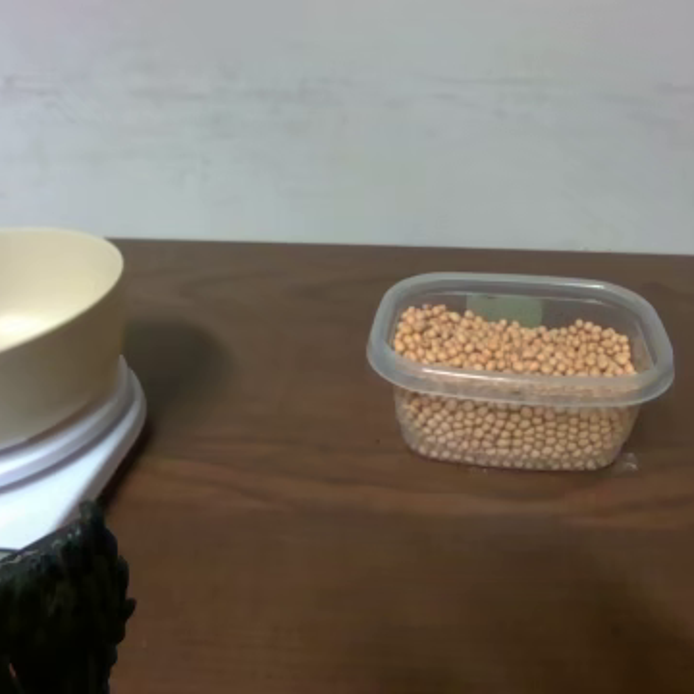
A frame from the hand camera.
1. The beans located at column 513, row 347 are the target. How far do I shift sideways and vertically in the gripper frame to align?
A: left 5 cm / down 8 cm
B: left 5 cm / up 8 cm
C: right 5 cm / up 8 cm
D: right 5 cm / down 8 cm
D
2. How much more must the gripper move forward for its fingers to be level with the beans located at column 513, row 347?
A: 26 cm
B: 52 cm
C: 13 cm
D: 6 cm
A
